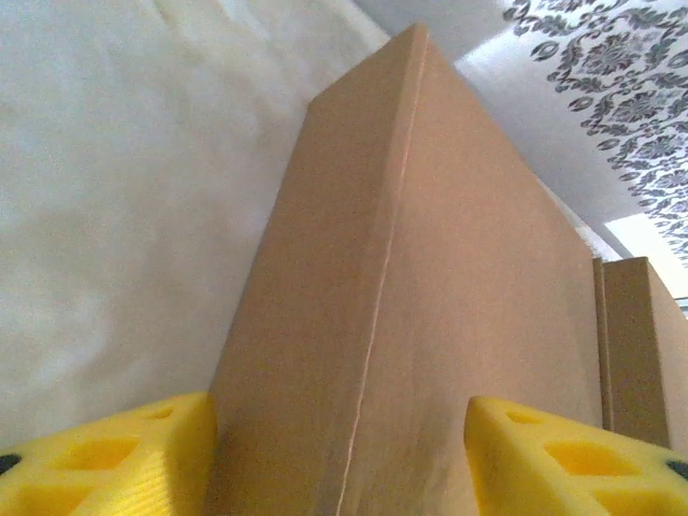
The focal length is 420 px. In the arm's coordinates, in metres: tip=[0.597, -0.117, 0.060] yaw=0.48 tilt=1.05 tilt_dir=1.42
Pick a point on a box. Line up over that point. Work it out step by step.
Box: at (430, 280)
Where the gripper would land: (340, 415)
Gap right in the image: about 0.014 m
Gap up in the image: about 0.032 m
Image right, in the arm's axes = (cos(yaw), sin(yaw)) = (cos(0.48), sin(0.48)) = (0.887, 0.462)
Image up, in the arm's axes = (-sin(yaw), cos(yaw)) = (-0.462, 0.887)
Move = gap right * image right + gap up * image up = 0.014 * (0.887, 0.462) + 0.032 * (-0.462, 0.887) = (-0.002, 0.035) m
Goal = tip + move = (0.597, -0.117) + (-0.002, 0.035) = (0.595, -0.082) m
Length of the move = sqrt((-0.002)^2 + 0.035^2) = 0.035 m
Lined up to begin with (within 0.02 m)? 0.035 >= 0.02, so no
